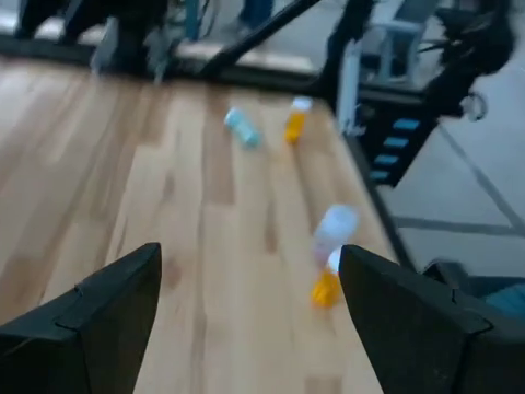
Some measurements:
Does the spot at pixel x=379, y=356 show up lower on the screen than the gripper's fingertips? yes
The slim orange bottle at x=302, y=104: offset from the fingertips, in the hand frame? right: 3.9 inches / up: 0.4 inches / forward: 17.0 inches
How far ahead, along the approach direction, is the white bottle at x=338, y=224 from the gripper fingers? 8.7 inches
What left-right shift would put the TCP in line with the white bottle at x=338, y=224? right: 3.9 inches
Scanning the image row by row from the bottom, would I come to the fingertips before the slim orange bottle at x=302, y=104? yes
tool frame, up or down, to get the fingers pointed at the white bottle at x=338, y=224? down
